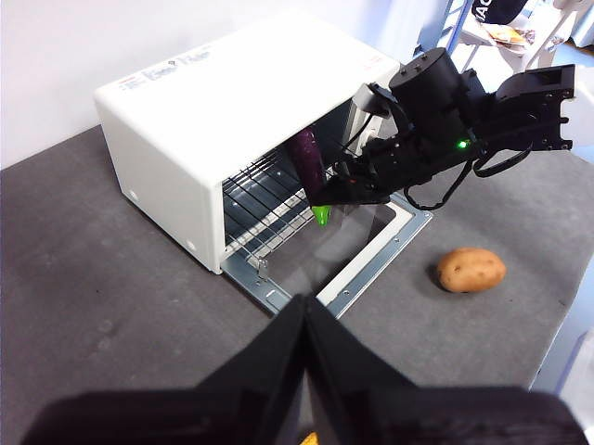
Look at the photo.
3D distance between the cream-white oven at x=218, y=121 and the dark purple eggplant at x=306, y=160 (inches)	5.1
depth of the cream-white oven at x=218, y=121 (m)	0.474
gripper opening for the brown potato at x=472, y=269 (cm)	6.2
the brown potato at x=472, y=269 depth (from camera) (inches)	22.8
